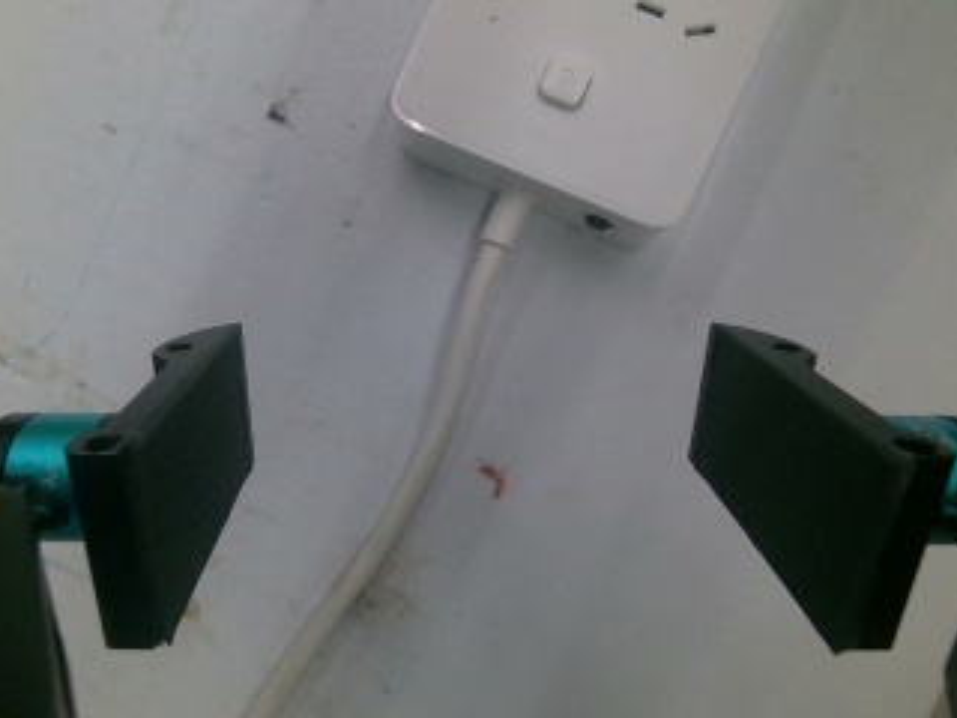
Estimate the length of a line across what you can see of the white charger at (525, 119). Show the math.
Actual size: about 8.6 cm
Edges: (402, 119), (728, 119)
Apparent size = 728 - 402 = 326 px
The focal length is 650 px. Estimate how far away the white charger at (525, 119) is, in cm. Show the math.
Depth = focal length * actual size / apparent size = 650 * 8.6 / 326 = 17.1 cm
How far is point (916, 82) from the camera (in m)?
0.192
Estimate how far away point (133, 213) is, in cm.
21.6
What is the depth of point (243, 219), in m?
0.212
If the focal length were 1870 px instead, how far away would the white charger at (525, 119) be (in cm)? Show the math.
Depth = focal length * actual size / apparent size = 1870 * 8.6 / 326 = 49.3 cm
